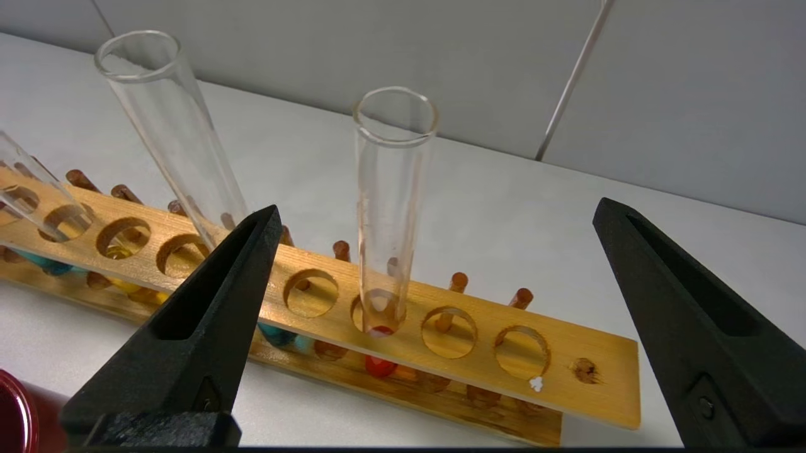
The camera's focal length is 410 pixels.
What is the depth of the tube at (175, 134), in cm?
10.0
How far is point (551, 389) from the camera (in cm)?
15.5
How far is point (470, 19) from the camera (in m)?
0.268
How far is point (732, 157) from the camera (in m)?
0.291
